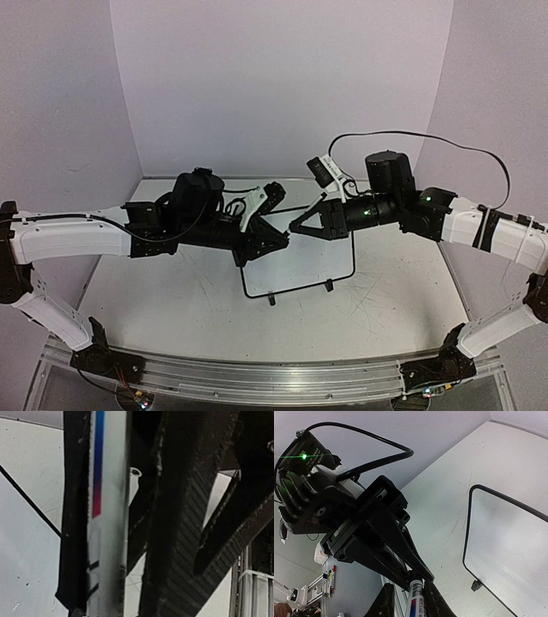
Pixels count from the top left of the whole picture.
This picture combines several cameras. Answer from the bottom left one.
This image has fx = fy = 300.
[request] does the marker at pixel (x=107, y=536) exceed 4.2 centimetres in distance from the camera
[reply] yes
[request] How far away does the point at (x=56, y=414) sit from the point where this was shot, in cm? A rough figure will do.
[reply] 66 centimetres
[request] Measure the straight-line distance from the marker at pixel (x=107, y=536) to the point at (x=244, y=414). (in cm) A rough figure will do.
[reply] 5 centimetres
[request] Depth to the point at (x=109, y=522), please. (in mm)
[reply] 71 millimetres
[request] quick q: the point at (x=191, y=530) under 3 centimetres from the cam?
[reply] no
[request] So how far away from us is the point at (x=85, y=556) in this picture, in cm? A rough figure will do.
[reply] 8 centimetres
